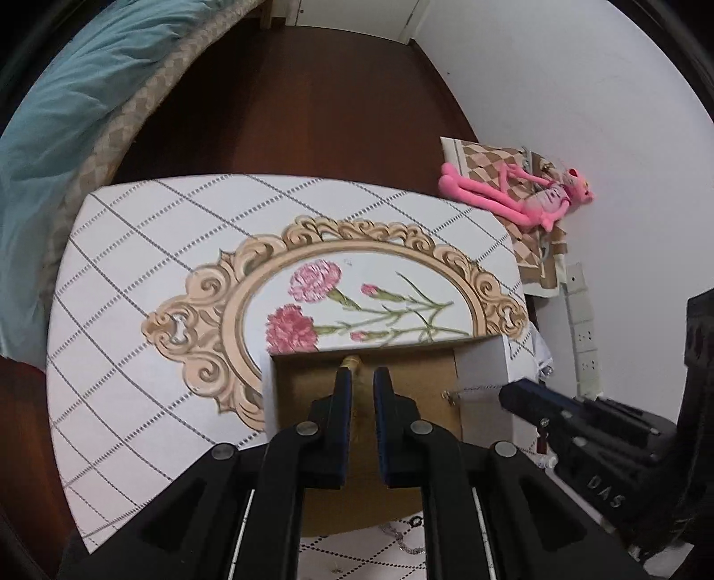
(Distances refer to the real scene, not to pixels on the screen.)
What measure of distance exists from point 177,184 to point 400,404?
0.30m

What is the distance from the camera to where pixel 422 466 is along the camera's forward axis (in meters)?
0.06

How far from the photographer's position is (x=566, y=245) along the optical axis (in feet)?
2.17

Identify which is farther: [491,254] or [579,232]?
[579,232]

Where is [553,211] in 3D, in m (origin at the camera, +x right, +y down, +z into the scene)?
(0.532, -0.251, 0.581)

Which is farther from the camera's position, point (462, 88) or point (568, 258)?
point (462, 88)

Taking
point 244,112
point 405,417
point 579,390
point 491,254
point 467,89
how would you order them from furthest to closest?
point 467,89, point 244,112, point 579,390, point 491,254, point 405,417

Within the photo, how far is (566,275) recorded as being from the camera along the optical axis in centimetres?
66.7

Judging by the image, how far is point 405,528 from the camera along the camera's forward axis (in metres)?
0.20

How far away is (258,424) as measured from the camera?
19.6 cm

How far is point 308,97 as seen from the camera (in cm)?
93.1

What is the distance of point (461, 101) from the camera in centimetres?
106.9

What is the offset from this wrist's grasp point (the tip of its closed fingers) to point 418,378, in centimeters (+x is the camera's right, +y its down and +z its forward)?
(5.5, 3.4, 11.1)

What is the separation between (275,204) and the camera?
0.25m

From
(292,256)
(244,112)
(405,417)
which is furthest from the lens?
(244,112)

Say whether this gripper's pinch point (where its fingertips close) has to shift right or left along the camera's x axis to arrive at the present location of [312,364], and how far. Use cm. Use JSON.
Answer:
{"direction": "left", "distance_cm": 3.8}

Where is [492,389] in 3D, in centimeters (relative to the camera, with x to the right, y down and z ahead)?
(11.3, 7.3, 20.6)

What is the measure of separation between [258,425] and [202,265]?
0.15 metres

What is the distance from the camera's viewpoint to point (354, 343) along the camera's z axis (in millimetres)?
237

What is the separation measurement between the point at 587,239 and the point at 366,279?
0.76 metres

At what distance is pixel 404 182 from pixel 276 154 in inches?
18.48

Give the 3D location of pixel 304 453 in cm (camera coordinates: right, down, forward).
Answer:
(-1.5, 4.2, 6.7)

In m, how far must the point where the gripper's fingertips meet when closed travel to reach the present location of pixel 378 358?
0.10

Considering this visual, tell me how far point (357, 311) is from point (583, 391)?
80.3cm

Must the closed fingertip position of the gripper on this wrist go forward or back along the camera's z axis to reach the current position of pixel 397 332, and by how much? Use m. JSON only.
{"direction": "forward", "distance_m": 0.120}

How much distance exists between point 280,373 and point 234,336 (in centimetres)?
5.0

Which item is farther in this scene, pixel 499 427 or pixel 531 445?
pixel 531 445
